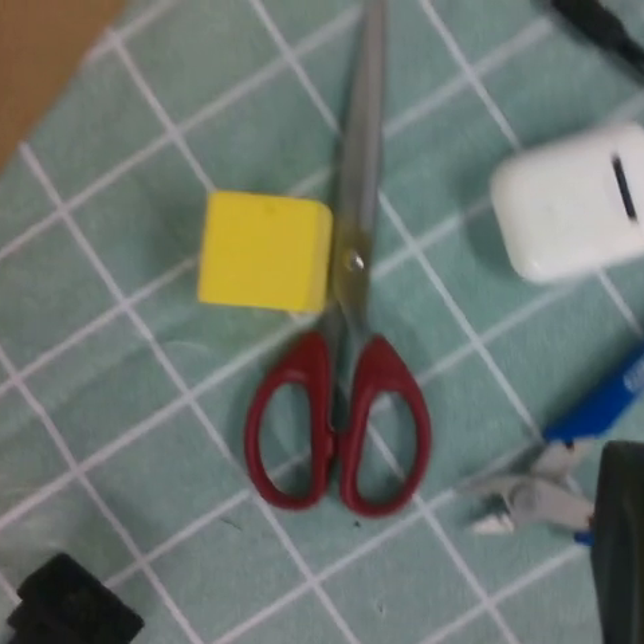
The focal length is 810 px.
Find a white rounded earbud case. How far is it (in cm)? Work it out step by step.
Location: (581, 203)
Edge pixels: (560, 139), (603, 266)
Apparent size = √((603 − 560)² + (266 − 139)²) = 134 px
Physical size ≈ 4.3 cm
Depth = focal length × physical size / apparent size = 810 × 4.3 / 134 = 26.0 cm
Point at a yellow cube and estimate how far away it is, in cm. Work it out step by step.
Location: (266, 252)
Edge pixels: (202, 245), (329, 258)
Apparent size = √((329 − 202)² + (258 − 245)²) = 128 px
Physical size ≈ 3.9 cm
Depth = focal length × physical size / apparent size = 810 × 3.9 / 128 = 24.7 cm
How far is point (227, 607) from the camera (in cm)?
29.3
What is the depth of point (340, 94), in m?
0.280
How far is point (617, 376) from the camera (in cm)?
27.5
